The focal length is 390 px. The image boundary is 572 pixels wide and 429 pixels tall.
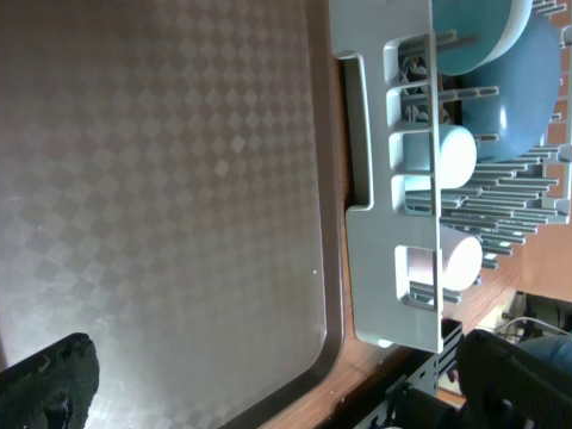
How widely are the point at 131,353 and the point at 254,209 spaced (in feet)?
0.475

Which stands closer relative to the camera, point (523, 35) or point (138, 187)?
point (138, 187)

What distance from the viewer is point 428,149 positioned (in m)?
0.346

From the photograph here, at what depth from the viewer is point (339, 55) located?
1.232ft

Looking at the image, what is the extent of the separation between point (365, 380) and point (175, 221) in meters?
0.336

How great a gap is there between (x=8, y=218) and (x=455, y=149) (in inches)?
13.72

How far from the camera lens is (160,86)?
0.263 metres

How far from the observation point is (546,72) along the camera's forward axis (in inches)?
19.19

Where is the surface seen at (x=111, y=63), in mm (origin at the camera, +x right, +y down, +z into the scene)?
(-110, -95, 239)

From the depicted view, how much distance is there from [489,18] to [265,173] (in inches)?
10.21

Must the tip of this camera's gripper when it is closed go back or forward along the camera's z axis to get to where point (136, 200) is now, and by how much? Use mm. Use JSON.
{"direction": "forward", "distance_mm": 164}

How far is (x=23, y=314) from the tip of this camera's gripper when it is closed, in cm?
19.5

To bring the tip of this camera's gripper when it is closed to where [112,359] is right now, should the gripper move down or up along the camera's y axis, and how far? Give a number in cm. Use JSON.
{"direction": "down", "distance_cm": 6.5}

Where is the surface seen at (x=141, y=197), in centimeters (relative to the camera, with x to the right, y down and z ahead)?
(-9.9, -1.2, 26.1)

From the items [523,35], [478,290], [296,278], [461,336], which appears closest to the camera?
[296,278]

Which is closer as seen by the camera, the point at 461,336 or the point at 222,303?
the point at 222,303

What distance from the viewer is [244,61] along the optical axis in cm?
30.9

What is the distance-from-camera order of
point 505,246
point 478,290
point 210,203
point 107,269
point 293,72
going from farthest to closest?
point 478,290 > point 505,246 > point 293,72 > point 210,203 > point 107,269

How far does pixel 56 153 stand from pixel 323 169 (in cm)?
23.3

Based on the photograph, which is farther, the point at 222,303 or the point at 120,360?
the point at 222,303

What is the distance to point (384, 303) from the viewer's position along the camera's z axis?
0.414 metres

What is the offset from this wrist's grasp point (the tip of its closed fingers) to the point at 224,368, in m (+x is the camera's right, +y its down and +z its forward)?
(-0.048, 0.096, 0.229)

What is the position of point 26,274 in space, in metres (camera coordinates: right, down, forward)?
(-0.150, 0.035, 0.218)

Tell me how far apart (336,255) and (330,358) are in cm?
10.9

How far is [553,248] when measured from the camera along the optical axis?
817mm

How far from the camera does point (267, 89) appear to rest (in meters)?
0.328

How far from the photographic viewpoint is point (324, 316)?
40.9 cm
